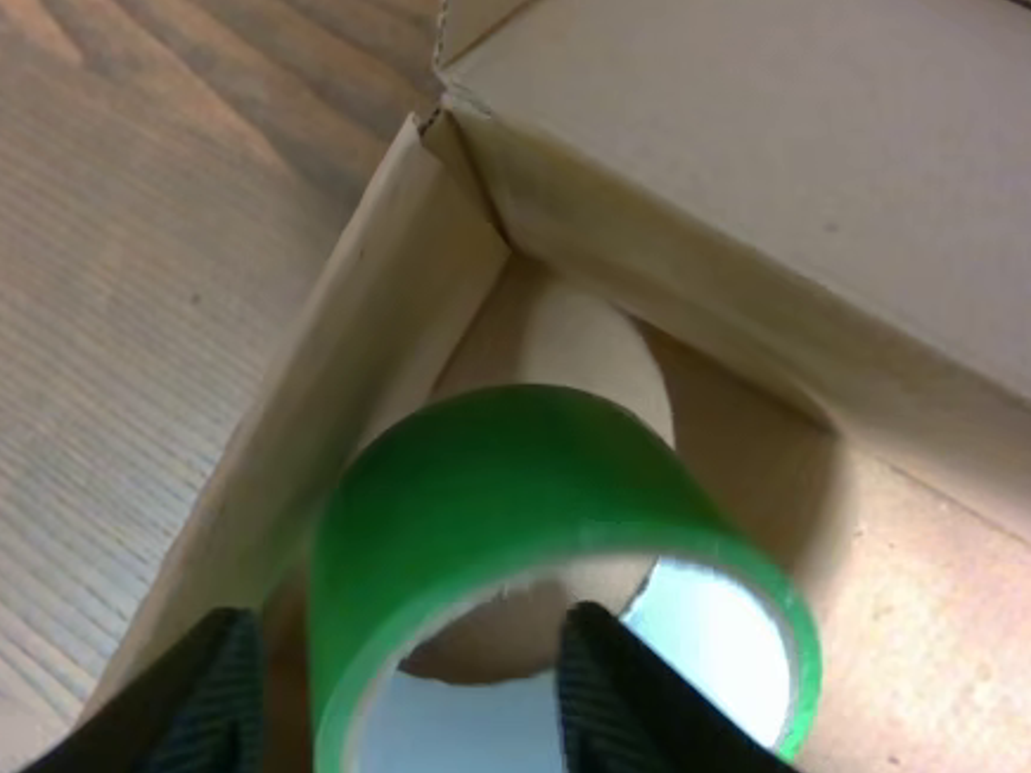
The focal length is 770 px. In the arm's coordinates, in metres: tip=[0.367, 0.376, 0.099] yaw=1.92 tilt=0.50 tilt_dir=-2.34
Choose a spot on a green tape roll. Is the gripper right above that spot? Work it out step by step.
Green tape roll: at (517, 480)
Where the gripper would land: (429, 628)
Gap right in the picture ≈ 0.010 m
Gap up in the picture ≈ 0.020 m
Picture right, in the arm's axes = (cos(yaw), sin(yaw)) = (cos(1.92), sin(1.92)) = (-0.342, 0.940)
Picture up, in the arm's axes = (-sin(yaw), cos(yaw)) = (-0.940, -0.342)
Move = gap right × picture right + gap up × picture up = 0.010 × (-0.342, 0.940) + 0.020 × (-0.940, -0.342) = (-0.022, 0.003) m
New position = tip + move = (0.367, 0.376) + (-0.022, 0.003) = (0.345, 0.379) m
Length of the move = √((-0.022)² + 0.003²) = 0.022 m
Lined up (within 0.02 m)? 0.022 ≥ 0.02, so no
